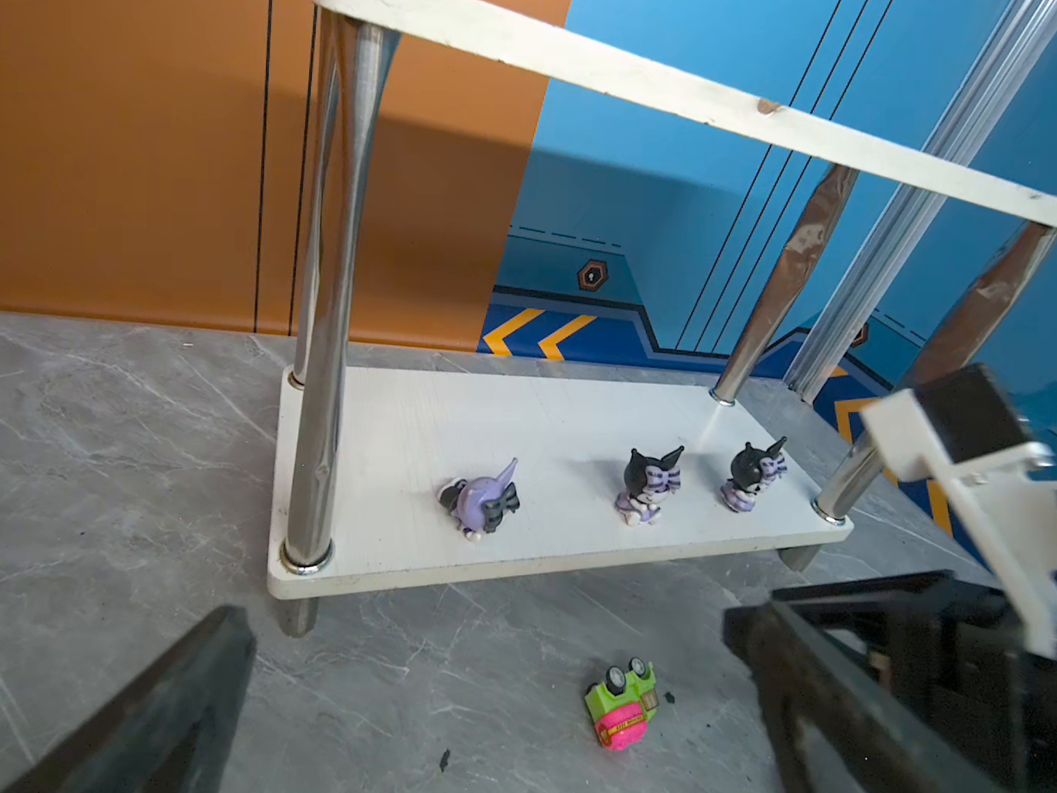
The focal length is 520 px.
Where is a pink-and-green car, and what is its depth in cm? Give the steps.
Pixel: (621, 704)
Edge pixels: (592, 719), (656, 691)
Span in pixels = sqrt((656 - 592)**2 + (719 - 691)**2) = 70 px
Real span ~ 4.6 cm
Depth = focal length * real span / span in pixels = 520 * 4.6 / 70 = 34.2 cm
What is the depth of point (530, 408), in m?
0.494
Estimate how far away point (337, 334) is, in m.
0.231
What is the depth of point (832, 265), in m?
0.816
